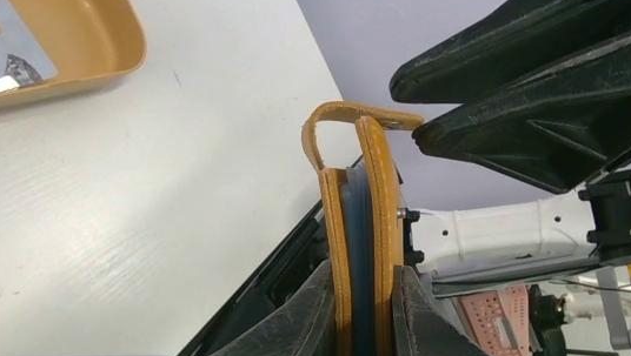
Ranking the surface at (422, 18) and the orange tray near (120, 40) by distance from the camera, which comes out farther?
The surface at (422, 18).
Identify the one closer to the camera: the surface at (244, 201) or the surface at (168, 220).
The surface at (168, 220).
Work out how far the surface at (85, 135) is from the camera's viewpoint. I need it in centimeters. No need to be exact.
46 centimeters.
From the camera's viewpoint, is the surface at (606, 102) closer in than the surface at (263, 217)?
Yes.
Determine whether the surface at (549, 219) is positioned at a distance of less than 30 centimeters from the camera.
No.
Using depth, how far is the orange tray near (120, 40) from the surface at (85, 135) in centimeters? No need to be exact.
9 centimeters.
